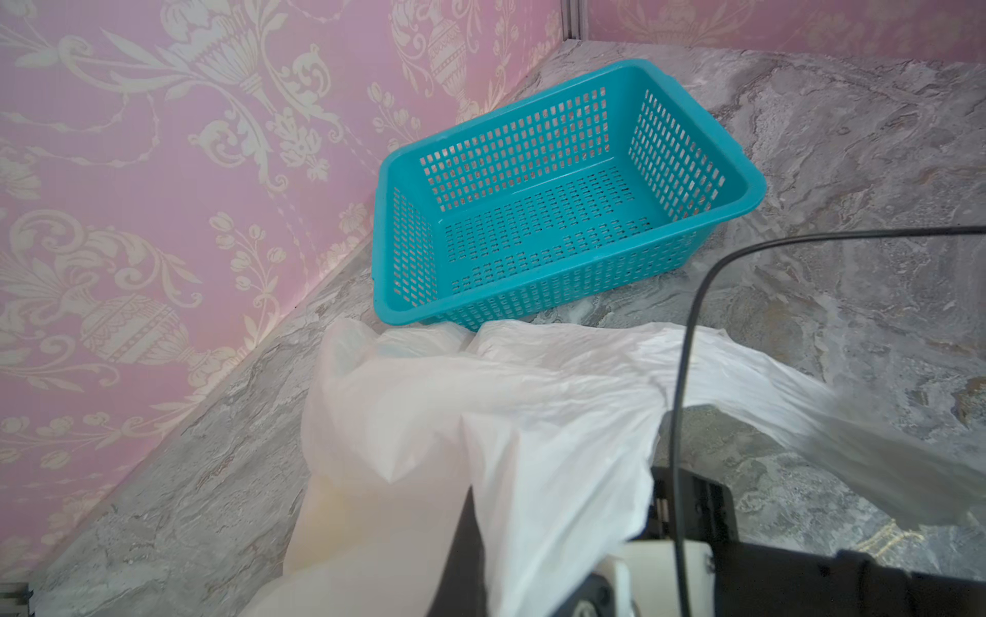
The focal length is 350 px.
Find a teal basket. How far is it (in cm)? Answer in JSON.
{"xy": [570, 196], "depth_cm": 47.4}
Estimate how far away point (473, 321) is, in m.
0.36
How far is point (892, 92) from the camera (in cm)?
41.7
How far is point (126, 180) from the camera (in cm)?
35.3
